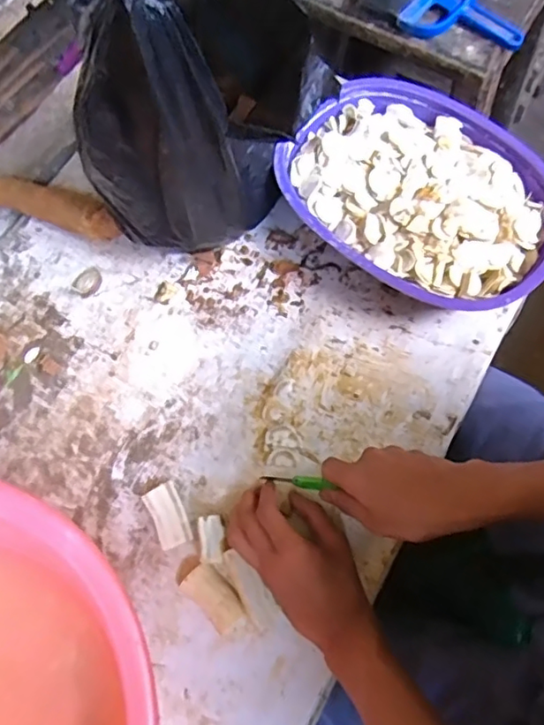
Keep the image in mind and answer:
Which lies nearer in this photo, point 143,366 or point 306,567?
point 306,567

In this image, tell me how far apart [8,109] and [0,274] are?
1.082 metres

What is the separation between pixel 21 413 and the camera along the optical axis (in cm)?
61.6

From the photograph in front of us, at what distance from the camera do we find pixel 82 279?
649 mm

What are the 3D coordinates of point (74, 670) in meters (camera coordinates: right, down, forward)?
(-0.164, 0.263, 0.505)

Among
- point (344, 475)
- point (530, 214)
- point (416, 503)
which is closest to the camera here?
point (416, 503)

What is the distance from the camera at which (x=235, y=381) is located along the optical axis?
0.591 metres

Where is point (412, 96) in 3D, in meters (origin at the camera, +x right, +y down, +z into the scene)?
(0.156, -0.291, 0.609)

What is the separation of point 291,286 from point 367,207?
0.117 metres

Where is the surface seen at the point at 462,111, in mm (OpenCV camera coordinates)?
(203, -267, 583)

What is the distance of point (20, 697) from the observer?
507 millimetres

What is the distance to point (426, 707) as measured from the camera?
1.225ft

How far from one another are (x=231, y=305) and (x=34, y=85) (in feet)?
4.392

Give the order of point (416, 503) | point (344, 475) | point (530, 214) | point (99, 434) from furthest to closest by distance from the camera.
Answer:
point (99, 434) → point (530, 214) → point (344, 475) → point (416, 503)

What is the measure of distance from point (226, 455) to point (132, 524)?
10.7 cm

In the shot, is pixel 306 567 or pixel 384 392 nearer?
pixel 306 567

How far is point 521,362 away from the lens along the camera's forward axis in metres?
1.149

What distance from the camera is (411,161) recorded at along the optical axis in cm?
57.6

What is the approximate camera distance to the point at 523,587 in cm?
49.8

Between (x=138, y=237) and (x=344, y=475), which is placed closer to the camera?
(x=344, y=475)

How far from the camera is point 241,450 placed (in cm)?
55.8

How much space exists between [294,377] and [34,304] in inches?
11.88

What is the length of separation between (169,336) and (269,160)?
212 millimetres
